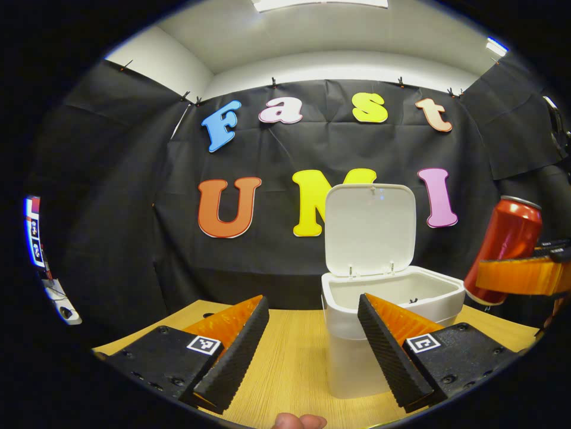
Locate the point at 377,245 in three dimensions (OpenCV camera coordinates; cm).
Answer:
(16.6, 6.5, 31.0)

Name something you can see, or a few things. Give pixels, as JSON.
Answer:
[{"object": "worktop", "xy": [294, 363]}, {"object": "white bin", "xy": [351, 359]}]

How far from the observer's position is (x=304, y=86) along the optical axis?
77.6 cm

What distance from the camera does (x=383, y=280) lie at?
297mm

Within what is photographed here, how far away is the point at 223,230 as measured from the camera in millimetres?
712

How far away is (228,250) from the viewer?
69.5 cm

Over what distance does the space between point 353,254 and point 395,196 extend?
0.470ft

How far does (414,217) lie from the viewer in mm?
299

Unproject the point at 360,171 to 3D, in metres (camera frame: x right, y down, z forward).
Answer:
(0.278, -0.188, 0.658)

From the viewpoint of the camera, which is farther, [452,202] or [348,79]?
[348,79]

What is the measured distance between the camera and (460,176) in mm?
545

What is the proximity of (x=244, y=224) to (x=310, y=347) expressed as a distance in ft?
1.70

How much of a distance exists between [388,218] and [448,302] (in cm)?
20.1

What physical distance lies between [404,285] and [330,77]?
3.778 ft

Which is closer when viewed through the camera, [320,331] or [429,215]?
[320,331]

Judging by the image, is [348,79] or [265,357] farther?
[348,79]

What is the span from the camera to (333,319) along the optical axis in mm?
175

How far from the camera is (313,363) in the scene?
1.017ft
